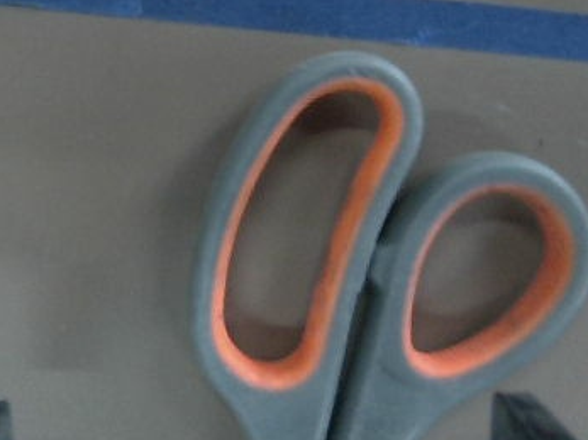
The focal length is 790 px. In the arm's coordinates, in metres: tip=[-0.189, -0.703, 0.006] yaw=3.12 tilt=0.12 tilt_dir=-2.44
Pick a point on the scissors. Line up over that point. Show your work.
Scissors: pixel (370, 286)
Spot straight below the gripper: (243, 409)
Error right in the picture ≈ 0.027 m
Error up in the picture ≈ 0.025 m
Picture right, in the arm's axes = (cos(yaw), sin(yaw)) = (cos(3.12), sin(3.12)) = (-1.000, 0.022)
Picture up, in the arm's axes = (-sin(yaw), cos(yaw)) = (-0.022, -1.000)
Move = error right * picture right + error up * picture up = 0.027 * (-1.000, 0.022) + 0.025 * (-0.022, -1.000) = (-0.028, -0.024) m
Goal = tip + move = (-0.189, -0.703) + (-0.028, -0.024) = (-0.217, -0.727) m
Length of the move = sqrt((-0.028)^2 + (-0.024)^2) = 0.037 m
Already lined up (within 0.02 m)? 0.037 >= 0.02, so no
